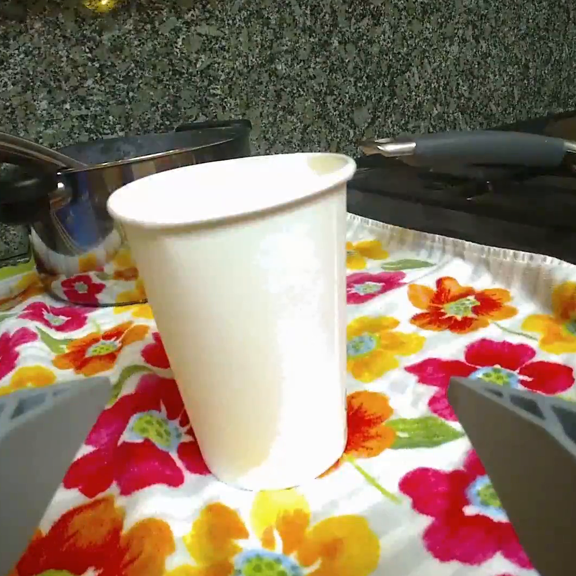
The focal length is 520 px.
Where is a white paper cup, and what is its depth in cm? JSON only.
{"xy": [236, 243], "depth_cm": 14.3}
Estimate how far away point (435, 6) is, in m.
0.774
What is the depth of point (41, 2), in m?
0.534
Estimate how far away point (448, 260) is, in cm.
35.9
